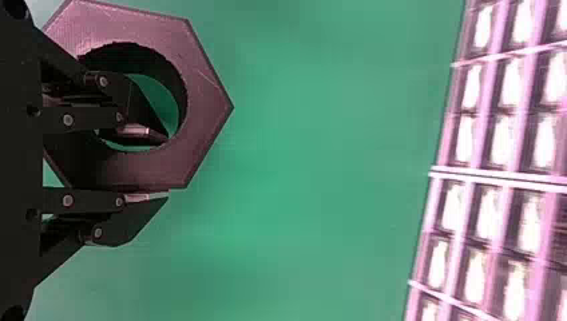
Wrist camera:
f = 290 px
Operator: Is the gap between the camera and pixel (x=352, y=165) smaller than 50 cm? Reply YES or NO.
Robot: YES
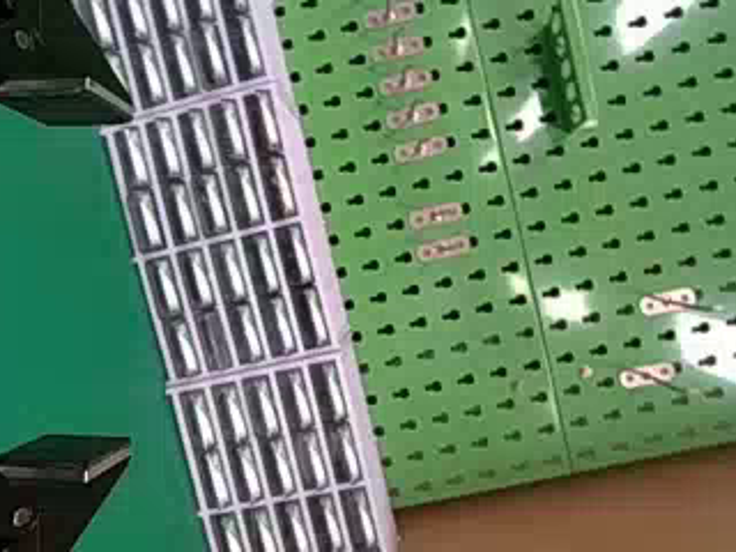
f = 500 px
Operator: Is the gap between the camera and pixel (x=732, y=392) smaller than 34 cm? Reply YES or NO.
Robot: NO
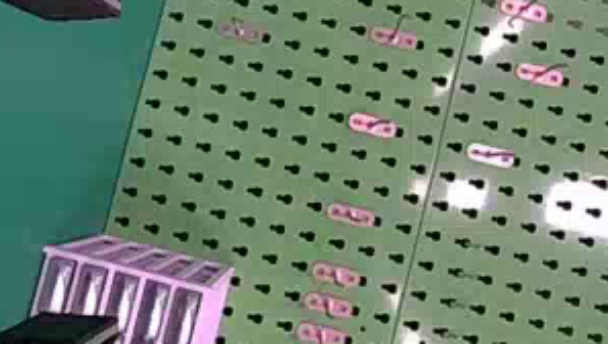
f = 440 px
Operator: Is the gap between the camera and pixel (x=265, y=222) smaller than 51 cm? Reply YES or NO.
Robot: NO
